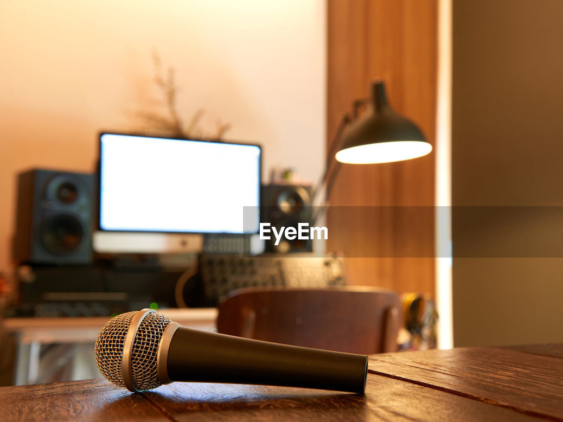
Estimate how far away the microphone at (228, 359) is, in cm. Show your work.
Edge pixels: (95, 355), (368, 357)
Actual size across the view ≈ 17.8 cm
Size in pixels = √((368 − 95)² + (357 − 355)²) = 273 px
Focal length ≈ 550 px
Depth = focal length × actual size / size in pixels = 550 × 17.8 / 273 = 35.9 cm
